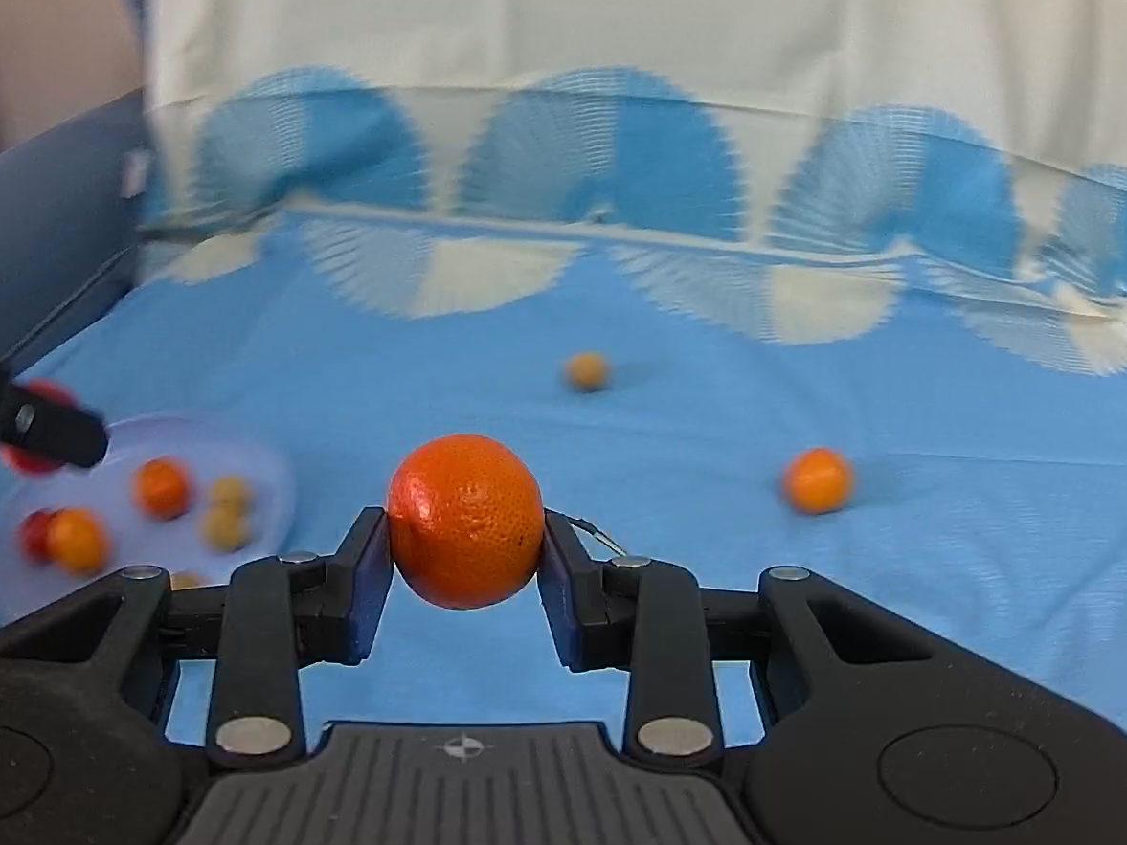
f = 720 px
- How wide does the bright orange mandarin at (465,506) measure, in m? Digits only.
= 0.028
- what depth is the red tomato at (34,528) at
Answer in m. Digits only.
= 0.363
